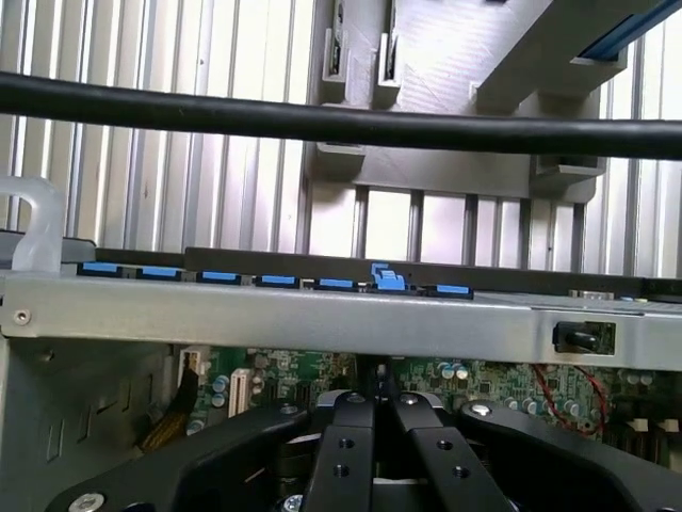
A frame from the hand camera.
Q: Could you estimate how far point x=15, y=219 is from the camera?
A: The estimated depth of point x=15, y=219 from the camera is 11.1 inches.
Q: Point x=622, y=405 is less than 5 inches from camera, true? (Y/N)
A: N
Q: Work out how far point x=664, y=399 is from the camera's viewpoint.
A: The range from the camera to point x=664, y=399 is 10.9 inches.
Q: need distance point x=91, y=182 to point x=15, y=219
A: The actual distance between point x=91, y=182 and point x=15, y=219 is close to 2.2 inches.
